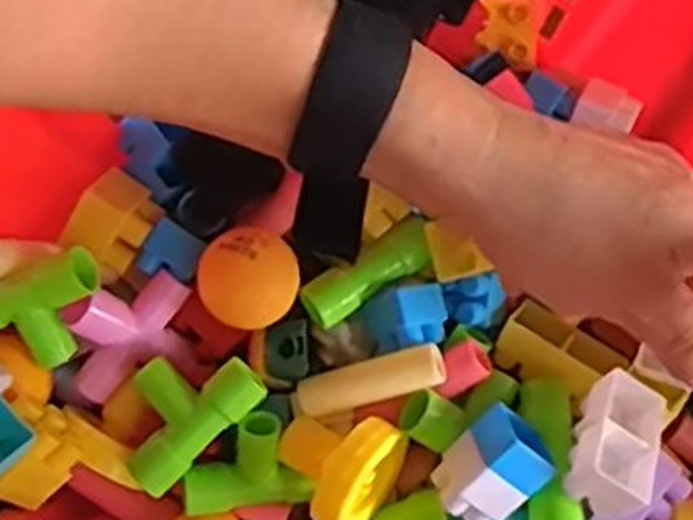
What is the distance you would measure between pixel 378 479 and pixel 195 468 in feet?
0.23

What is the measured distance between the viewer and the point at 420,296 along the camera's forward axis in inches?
14.54

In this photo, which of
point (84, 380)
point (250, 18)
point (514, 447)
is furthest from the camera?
point (84, 380)

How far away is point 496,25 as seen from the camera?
0.41 metres

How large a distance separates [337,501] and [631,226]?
0.14 m

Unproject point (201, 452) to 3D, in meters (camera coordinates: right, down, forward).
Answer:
(-0.054, 0.072, 0.361)

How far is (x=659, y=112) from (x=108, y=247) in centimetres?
22.4

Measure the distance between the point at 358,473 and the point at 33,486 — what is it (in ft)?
0.38

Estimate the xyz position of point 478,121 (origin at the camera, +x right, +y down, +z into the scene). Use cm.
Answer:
(3.5, -3.7, 25.4)

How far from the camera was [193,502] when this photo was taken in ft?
1.19

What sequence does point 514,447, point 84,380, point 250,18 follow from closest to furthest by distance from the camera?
point 250,18, point 514,447, point 84,380

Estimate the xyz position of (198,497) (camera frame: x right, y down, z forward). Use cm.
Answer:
(-5.6, 8.9, 36.2)

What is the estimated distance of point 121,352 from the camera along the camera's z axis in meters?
0.37

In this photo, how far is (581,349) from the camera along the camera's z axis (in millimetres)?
387

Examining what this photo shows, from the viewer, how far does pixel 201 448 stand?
35.8 centimetres

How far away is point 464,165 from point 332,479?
0.453 ft

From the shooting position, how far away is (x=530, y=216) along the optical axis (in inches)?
10.38

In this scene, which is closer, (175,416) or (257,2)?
(257,2)

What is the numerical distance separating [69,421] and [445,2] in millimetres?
210

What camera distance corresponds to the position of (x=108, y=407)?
381 mm

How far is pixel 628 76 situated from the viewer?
38.0 centimetres

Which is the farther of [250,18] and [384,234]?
[384,234]

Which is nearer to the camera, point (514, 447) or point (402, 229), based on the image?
point (514, 447)
